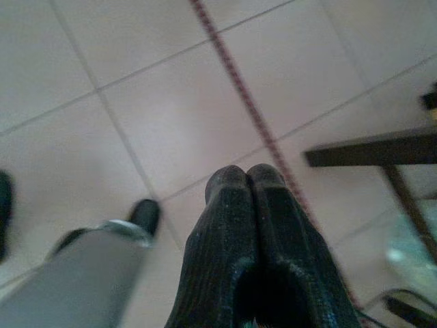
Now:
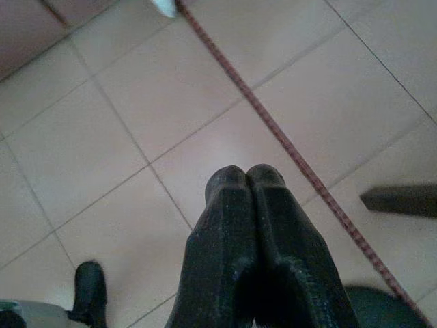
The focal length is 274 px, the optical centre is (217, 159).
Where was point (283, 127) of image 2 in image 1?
[243, 76]
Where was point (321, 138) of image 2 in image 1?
[278, 93]
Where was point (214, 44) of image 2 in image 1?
out of view
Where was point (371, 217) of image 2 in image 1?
[310, 172]
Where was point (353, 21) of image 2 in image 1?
out of view
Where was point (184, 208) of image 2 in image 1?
[132, 143]
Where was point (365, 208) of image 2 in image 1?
[307, 163]
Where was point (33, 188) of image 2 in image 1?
out of view
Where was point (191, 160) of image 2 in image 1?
[146, 94]
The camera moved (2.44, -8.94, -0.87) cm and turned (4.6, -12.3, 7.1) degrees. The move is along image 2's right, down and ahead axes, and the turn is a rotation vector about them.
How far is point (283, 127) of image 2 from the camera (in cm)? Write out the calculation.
Same point in image 1: (243, 76)
Lens distortion: small
Corrected for the turn = (243, 76) rotated by (-4.6, 12.3, -7.1) degrees = (294, 90)
Disparity in y = 90 - 127 = -37 px
Pixels from centre = 90 - 159 = -69 px
Depth = (focal length · move down - pixels from centre · move ahead) / disparity = (274 · (-8.94) - (-69) · (-0.87)) / (-37) = (-2449.56 - 60.03) / (-37) = -2509.59 / (-37) = 67.8 cm
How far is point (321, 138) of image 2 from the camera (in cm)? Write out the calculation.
Same point in image 1: (278, 93)
Lens distortion: small
Corrected for the turn = (278, 93) rotated by (-4.6, 12.3, -7.1) degrees = (334, 101)
Disparity in y = 101 - 138 = -37 px
Pixels from centre = 101 - 159 = -58 px
Depth = (focal length · move down - pixels from centre · move ahead) / disparity = (274 · (-8.94) - (-58) · (-0.87)) / (-37) = (-2449.56 - 50.46) / (-37) = -2500.02 / (-37) = 67.6 cm
